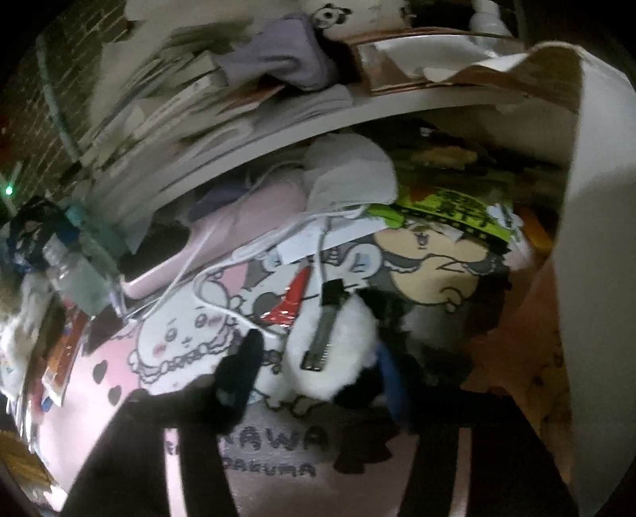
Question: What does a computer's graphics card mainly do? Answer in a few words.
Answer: Renders images for display

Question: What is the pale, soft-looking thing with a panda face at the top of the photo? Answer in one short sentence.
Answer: It looks like a white item with a panda face printed on it.

Question: How far is the surface at 163,385 away from the spot at 292,298? Roughly is fine.
Answer: 5 inches.

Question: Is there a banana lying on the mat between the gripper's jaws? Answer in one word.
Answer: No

Question: How far would I have to move to get from the surface at 125,293 to the surface at 320,137 in a straight line? Roughly is fine.
Answer: 10 inches.

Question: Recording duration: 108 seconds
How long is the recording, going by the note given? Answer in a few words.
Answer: 108 seconds

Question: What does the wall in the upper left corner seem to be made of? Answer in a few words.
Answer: Dark bricks

